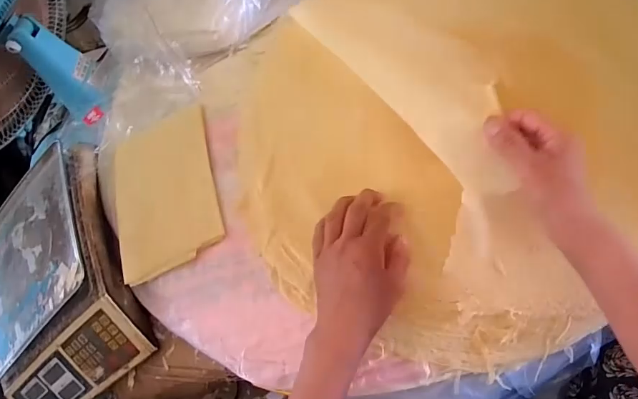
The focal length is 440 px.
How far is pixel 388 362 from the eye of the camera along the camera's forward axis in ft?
1.32

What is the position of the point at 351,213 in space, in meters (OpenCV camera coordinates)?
(0.030, 0.013, 0.408)

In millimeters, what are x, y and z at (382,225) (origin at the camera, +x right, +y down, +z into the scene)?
(57, 23, 391)

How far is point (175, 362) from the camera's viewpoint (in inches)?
20.75

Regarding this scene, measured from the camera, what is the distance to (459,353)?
1.263 feet

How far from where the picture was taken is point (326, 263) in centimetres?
39.0

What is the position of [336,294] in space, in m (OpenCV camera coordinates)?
(0.013, 0.078, 0.363)

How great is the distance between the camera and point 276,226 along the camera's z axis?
0.47 m

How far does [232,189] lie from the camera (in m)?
0.52

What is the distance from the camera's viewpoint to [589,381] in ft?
1.33

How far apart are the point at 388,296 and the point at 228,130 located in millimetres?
308

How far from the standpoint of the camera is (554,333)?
36.5 centimetres

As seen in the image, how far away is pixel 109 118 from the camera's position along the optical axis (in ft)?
2.01
